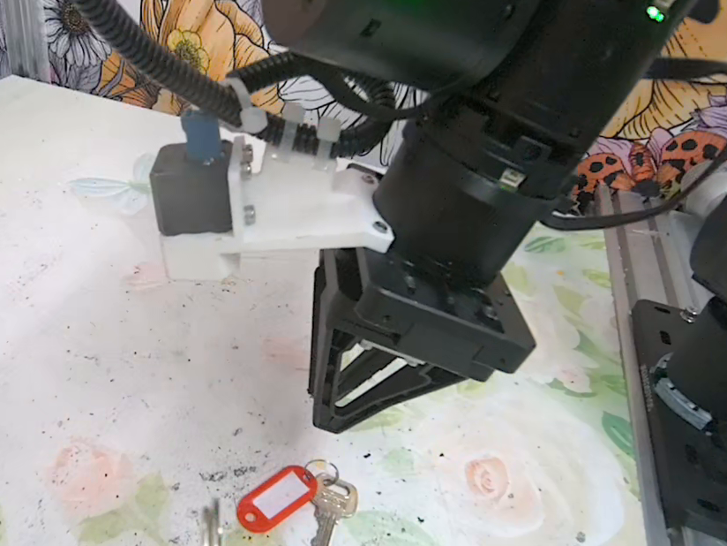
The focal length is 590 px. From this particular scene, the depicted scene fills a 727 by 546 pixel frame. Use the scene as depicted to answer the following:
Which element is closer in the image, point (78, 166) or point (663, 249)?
point (78, 166)

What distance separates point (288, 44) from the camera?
0.17m

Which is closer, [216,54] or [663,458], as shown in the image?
[663,458]

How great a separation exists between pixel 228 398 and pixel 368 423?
0.09 metres

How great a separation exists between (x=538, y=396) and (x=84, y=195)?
40.0 cm

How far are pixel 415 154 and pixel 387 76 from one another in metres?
0.05

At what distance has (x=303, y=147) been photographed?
0.757 ft

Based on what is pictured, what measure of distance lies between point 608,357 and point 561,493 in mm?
139

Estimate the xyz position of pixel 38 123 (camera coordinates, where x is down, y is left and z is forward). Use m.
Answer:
(-0.159, 0.361, 0.607)

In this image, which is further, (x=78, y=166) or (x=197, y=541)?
(x=78, y=166)

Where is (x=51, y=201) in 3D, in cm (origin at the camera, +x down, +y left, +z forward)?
(-6.2, 28.1, 49.1)

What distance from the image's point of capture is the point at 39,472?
28.3cm

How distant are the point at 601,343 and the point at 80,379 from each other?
372mm

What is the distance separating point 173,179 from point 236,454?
169 millimetres

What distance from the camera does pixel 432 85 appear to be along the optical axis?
0.19 meters

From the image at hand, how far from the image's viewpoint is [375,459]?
0.35 meters

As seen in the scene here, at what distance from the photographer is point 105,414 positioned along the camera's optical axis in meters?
0.32

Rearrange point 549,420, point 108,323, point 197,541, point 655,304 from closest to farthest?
point 197,541
point 108,323
point 549,420
point 655,304

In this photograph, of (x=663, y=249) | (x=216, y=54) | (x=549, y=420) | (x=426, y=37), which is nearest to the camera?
(x=426, y=37)

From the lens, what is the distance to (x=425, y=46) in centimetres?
17.4

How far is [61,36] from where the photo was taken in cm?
75.1

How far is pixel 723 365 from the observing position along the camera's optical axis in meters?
0.41

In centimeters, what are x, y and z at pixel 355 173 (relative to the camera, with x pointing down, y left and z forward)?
(-3.8, 0.6, 25.4)
